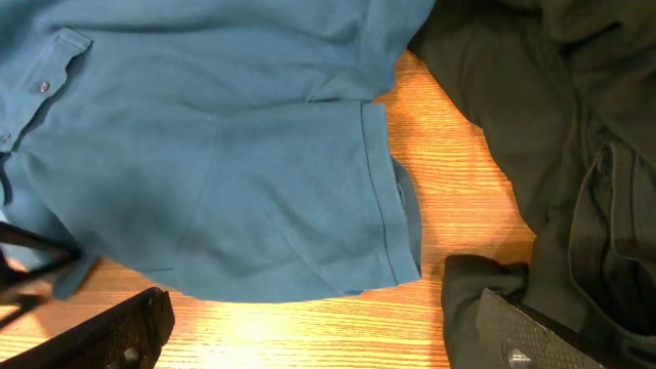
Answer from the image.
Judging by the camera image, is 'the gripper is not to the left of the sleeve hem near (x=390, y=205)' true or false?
False.
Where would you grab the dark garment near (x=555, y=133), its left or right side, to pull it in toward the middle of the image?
Left.
